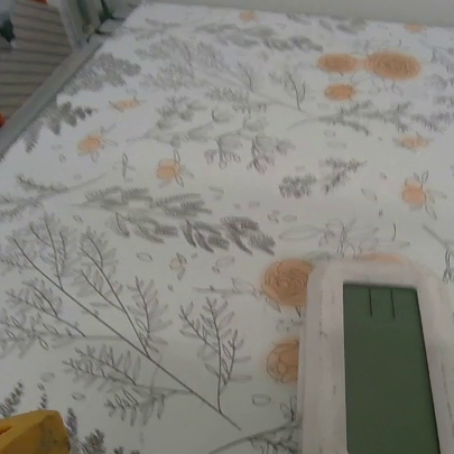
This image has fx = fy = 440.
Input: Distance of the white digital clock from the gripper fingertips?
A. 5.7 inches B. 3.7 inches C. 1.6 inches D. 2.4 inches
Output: D
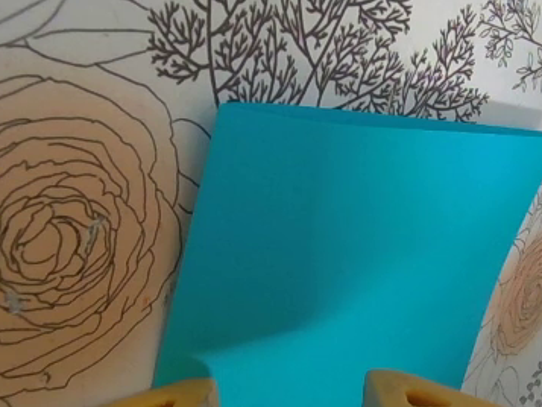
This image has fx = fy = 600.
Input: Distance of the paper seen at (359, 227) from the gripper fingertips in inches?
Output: 1.2 inches
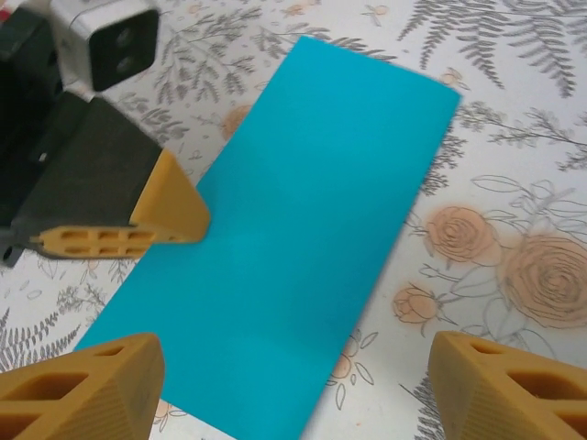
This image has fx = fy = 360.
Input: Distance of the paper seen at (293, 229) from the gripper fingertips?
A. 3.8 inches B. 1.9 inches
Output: A
